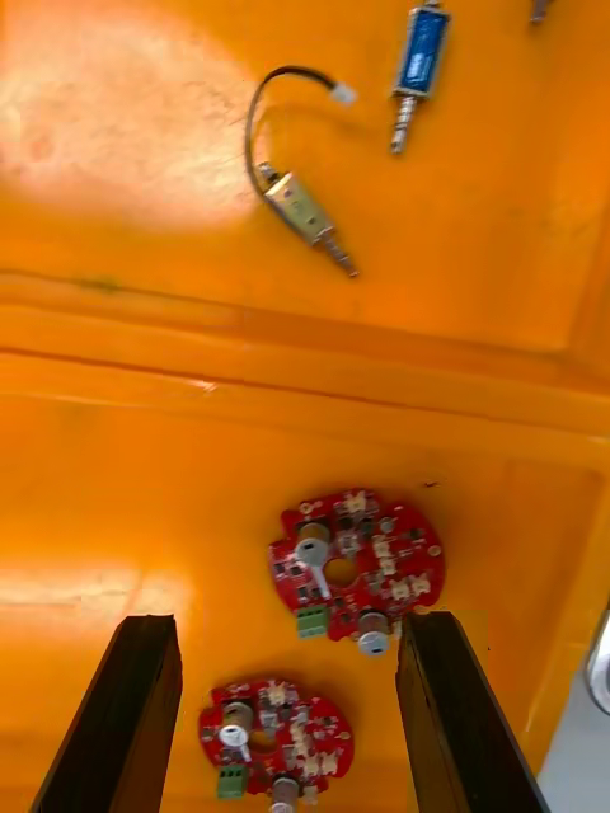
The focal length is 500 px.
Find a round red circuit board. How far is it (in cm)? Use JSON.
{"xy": [394, 560], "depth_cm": 25.8}
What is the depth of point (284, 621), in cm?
28.0
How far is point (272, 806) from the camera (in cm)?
28.5
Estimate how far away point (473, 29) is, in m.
0.210
